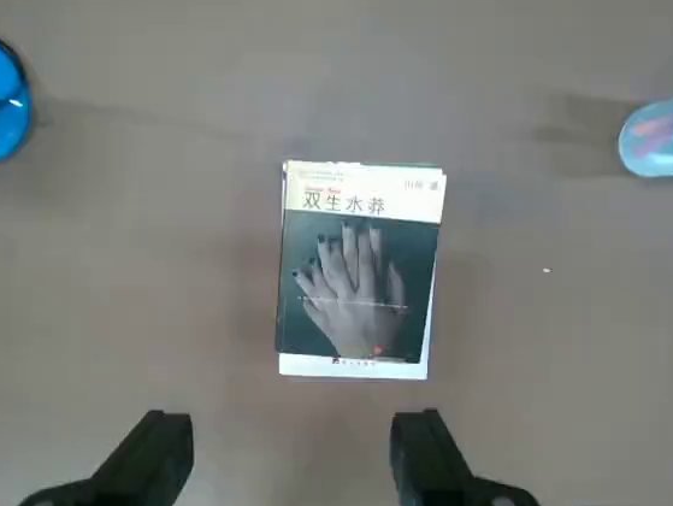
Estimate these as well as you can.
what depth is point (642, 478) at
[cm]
Maybe 62.0 cm.
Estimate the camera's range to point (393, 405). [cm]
Looks like 58.9 cm.
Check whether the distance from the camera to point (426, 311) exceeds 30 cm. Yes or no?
Yes.
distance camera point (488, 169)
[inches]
Estimated at 21.5 in.
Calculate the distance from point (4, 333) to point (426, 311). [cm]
roughly 51.0 cm
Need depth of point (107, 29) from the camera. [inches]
Looks like 19.9 in.
